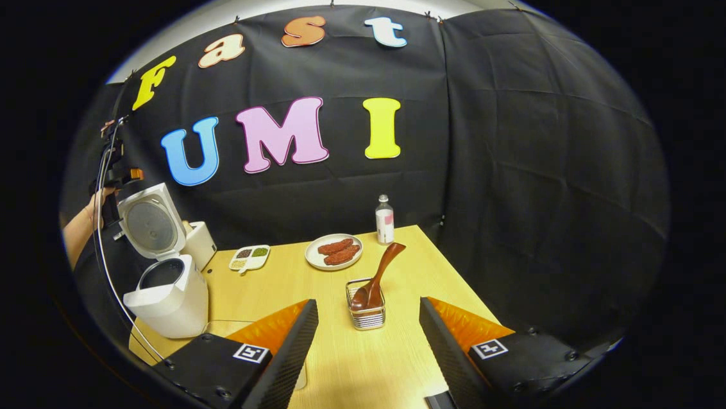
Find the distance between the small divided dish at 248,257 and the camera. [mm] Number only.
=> 668
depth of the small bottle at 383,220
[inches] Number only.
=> 26.2
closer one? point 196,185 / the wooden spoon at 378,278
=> wooden spoon at 378,278
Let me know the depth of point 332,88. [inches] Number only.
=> 27.7
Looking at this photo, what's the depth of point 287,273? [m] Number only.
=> 0.585
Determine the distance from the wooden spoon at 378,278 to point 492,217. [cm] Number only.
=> 67.4
